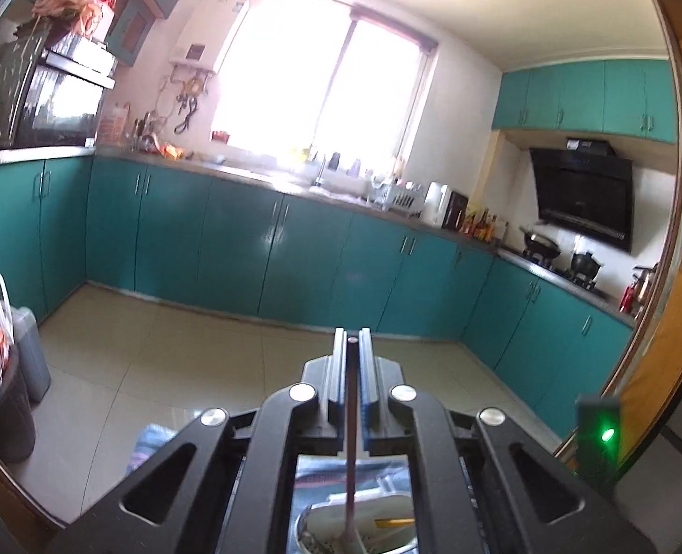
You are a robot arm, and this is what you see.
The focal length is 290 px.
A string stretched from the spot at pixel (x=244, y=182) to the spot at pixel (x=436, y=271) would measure 4 ft.
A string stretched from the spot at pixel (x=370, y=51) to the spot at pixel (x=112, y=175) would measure 7 ft.
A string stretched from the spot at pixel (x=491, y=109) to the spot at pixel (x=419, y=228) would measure 5 ft.
